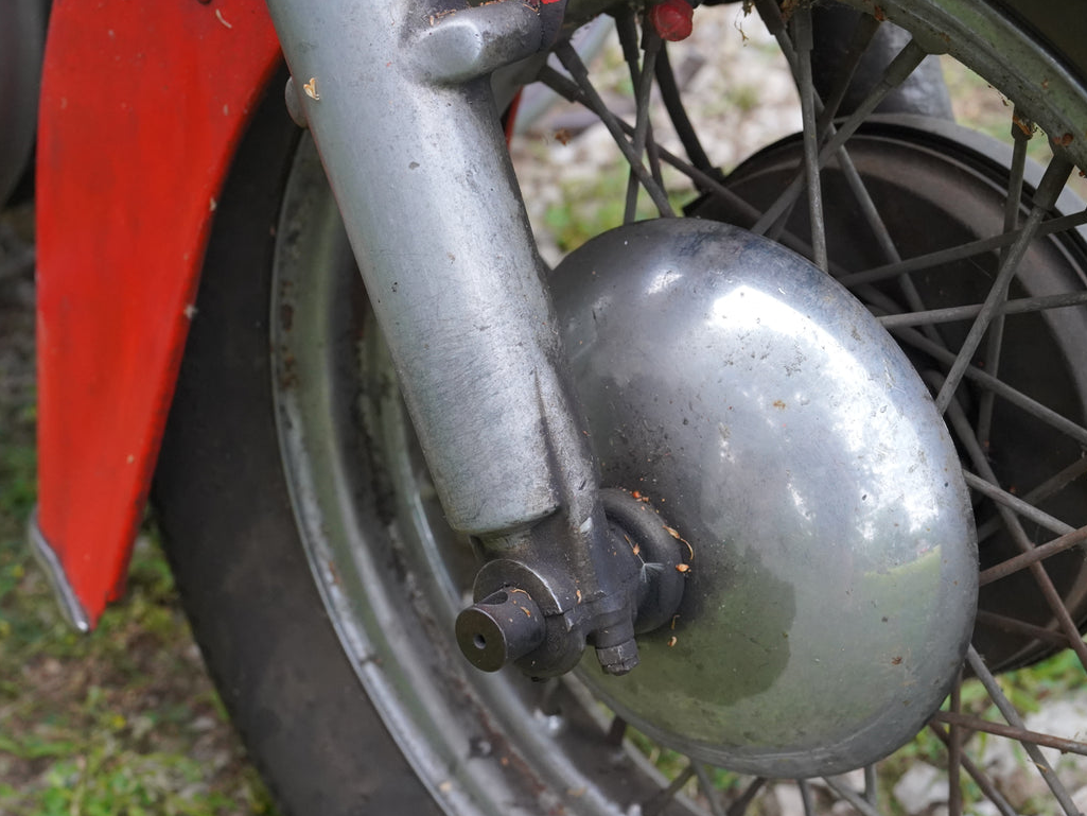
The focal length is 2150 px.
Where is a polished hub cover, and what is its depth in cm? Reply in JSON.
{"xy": [772, 497], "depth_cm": 71.3}
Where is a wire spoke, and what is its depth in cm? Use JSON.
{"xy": [1059, 614], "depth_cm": 77.8}
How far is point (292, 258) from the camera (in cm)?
88.6
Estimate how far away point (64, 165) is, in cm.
87.6
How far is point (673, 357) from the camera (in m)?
0.725
